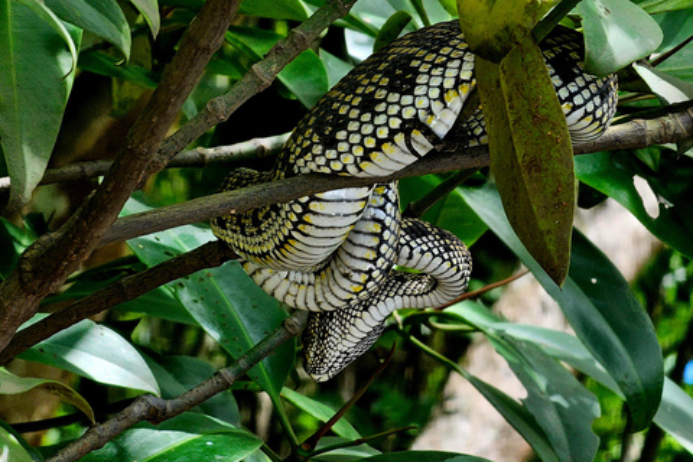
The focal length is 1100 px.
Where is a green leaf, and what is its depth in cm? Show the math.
Pixel: (532, 155)
Endpoints: (508, 54), (558, 282)
Apparent size = √((558 - 508)² + (282 - 54)²) = 233 px
True size ≈ 13.0 cm
Depth = focal length × true size / apparent size = 1100 × 13.0 / 233 = 61.4 cm
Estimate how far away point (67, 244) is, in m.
0.646
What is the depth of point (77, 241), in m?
0.641
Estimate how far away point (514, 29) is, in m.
0.549
